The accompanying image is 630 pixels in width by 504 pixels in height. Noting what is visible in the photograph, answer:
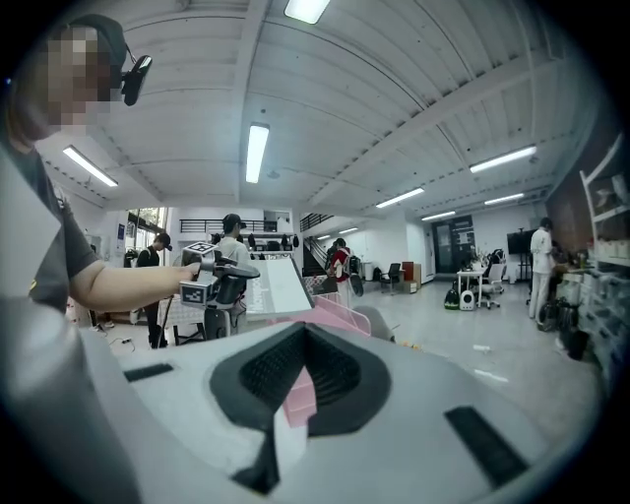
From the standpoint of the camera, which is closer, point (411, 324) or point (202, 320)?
point (202, 320)

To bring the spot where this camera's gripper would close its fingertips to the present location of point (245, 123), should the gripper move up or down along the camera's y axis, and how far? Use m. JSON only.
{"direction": "up", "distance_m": 1.615}

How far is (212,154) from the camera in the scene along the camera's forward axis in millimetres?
1821

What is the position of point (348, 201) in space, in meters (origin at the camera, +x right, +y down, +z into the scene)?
(1.214, -1.465, 4.106)

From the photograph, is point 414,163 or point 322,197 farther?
point 322,197

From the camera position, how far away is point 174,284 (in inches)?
9.78

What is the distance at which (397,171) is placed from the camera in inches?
98.13

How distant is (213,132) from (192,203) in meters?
2.30

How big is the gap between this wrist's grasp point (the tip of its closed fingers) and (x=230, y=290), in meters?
0.28

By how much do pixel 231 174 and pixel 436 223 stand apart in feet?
22.27

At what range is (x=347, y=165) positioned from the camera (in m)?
2.44

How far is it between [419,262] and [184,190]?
7.29m

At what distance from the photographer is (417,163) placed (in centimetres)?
214.5

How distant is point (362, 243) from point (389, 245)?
105.5cm

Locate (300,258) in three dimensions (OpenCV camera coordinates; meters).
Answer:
(-0.170, 0.177, 3.985)

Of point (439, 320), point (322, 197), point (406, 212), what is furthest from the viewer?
point (406, 212)

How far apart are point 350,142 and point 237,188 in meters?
2.19

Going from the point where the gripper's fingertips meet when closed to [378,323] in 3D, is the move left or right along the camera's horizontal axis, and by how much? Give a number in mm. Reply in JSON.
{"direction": "right", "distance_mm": 594}

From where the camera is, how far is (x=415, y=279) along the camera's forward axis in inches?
165.04

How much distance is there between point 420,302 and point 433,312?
2.388ft

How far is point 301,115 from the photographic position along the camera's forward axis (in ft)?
4.55

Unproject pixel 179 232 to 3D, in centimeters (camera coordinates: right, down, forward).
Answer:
(-690.3, -103.5, 662.1)

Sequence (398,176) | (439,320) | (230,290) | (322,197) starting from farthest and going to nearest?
(322,197) > (398,176) > (439,320) > (230,290)

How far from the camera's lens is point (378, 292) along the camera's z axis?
4.52 m

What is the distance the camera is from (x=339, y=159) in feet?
7.48

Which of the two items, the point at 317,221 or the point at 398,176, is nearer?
the point at 398,176

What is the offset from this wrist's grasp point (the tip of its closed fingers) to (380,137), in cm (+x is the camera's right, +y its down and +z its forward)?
(104.5, -167.3, 156.9)
